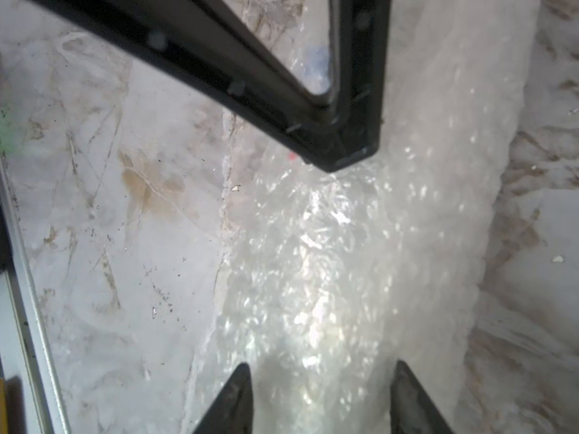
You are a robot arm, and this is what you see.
The depth of pixel 23,222 is 0.251 meters.
Looking through the camera, pixel 524,222 is about 0.130 meters away.
The camera is separated from pixel 54,149 by 0.247 meters.
When pixel 185,367 and pixel 10,204 are compared by camera distance, the farther is pixel 10,204.
The distance between the camera and pixel 532,321 comes out to 0.126 meters.
From the look of it, pixel 193,327 is 0.188 meters from the camera.
distance from pixel 10,204 to pixel 524,222 is roughly 0.328 meters
